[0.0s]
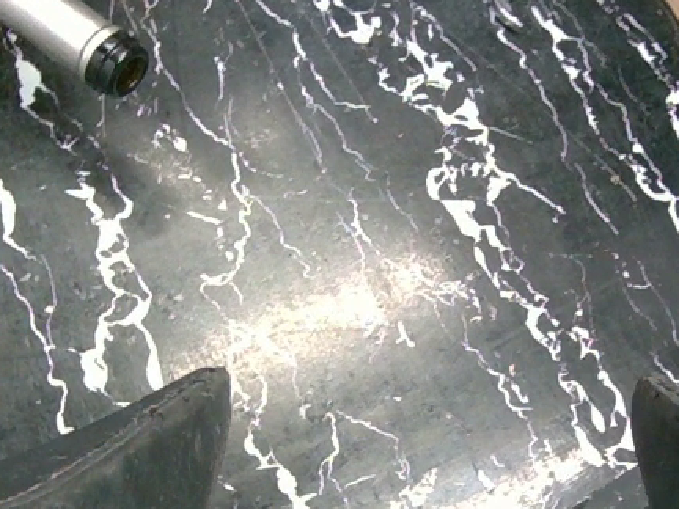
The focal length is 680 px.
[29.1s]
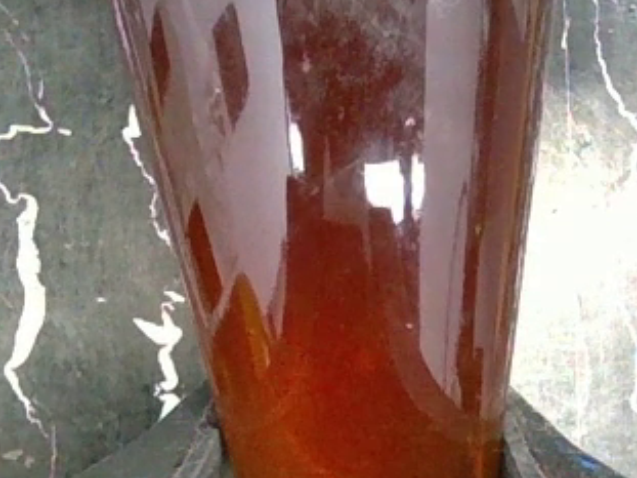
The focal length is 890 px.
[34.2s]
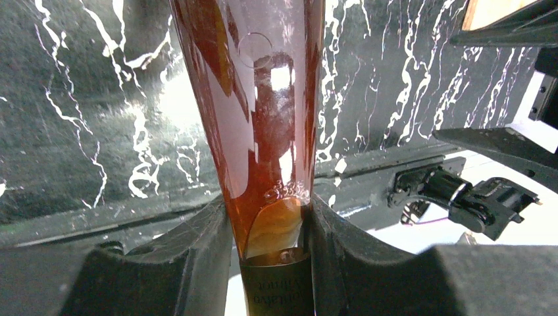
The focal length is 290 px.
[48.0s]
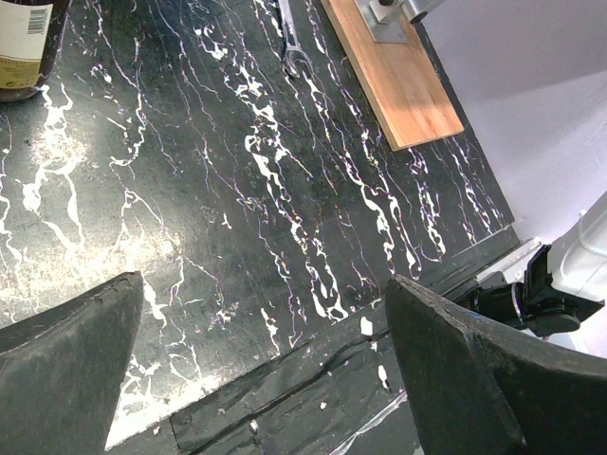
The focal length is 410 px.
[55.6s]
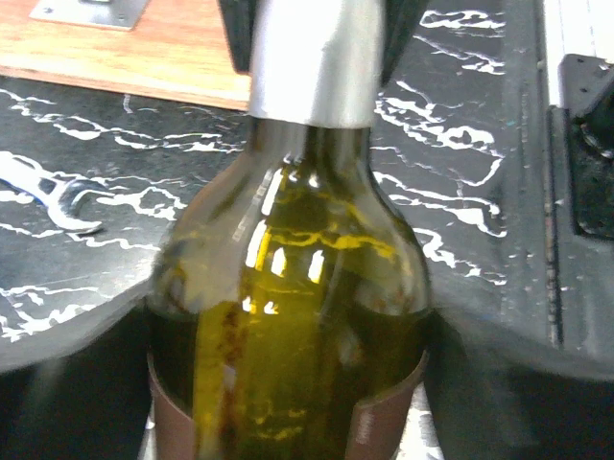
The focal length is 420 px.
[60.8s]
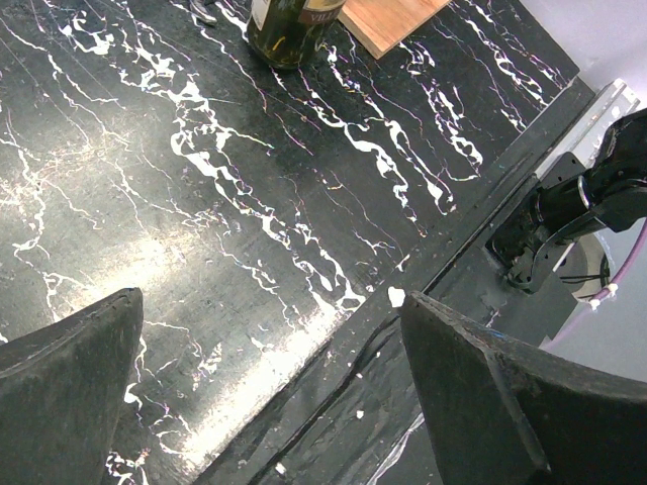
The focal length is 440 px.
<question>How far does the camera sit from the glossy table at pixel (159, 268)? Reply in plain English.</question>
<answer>The photo places the glossy table at pixel (159, 268) at a depth of 324 millimeters.</answer>
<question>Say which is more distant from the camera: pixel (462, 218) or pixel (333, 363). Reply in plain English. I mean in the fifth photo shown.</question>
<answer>Of pixel (462, 218) and pixel (333, 363), the one farther from the camera is pixel (462, 218).</answer>
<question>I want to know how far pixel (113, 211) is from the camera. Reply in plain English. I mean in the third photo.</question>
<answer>Relative to the camera, pixel (113, 211) sits at a depth of 274 millimeters.</answer>
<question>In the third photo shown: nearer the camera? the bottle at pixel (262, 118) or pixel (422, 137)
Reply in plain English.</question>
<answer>Between the bottle at pixel (262, 118) and pixel (422, 137), the lens is nearest to the bottle at pixel (262, 118).</answer>
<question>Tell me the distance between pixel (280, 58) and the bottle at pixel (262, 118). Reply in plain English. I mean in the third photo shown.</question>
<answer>The distance separating pixel (280, 58) and the bottle at pixel (262, 118) is roughly 20 millimeters.</answer>
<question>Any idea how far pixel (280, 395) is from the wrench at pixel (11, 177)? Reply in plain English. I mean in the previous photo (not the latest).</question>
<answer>The distance of pixel (280, 395) from the wrench at pixel (11, 177) is about 321 millimeters.</answer>
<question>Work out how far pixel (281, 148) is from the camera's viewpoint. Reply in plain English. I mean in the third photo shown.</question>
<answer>From the lens, pixel (281, 148) is about 101 millimeters away.</answer>
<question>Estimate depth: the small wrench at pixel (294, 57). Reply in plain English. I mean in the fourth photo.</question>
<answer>Looking through the camera, the small wrench at pixel (294, 57) is about 515 millimeters away.</answer>
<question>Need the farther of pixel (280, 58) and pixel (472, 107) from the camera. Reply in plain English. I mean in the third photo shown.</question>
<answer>Of pixel (280, 58) and pixel (472, 107), the more distant from the viewpoint is pixel (472, 107).</answer>
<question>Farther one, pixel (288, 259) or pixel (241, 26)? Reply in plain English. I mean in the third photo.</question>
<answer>Between pixel (288, 259) and pixel (241, 26), the one lying at greater depth is pixel (288, 259).</answer>
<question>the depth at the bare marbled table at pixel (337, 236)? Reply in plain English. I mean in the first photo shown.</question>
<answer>From the lens, the bare marbled table at pixel (337, 236) is about 396 millimeters away.</answer>
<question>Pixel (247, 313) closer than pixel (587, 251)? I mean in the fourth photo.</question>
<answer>yes</answer>
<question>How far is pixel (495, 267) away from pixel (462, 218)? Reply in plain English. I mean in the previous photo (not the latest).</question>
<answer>The segment joining pixel (495, 267) and pixel (462, 218) has a length of 43 millimeters.</answer>
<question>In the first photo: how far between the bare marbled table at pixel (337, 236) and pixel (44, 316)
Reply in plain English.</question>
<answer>Measured in 3D, the distance from the bare marbled table at pixel (337, 236) to pixel (44, 316) is 155 millimeters.</answer>
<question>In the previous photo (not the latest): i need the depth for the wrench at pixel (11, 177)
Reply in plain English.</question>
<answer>The wrench at pixel (11, 177) is at a depth of 308 millimeters.</answer>
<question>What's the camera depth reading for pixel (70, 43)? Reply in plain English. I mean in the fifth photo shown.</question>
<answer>The distance between the lens and pixel (70, 43) is 371 millimeters.</answer>
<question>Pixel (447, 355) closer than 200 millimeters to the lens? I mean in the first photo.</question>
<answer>no</answer>
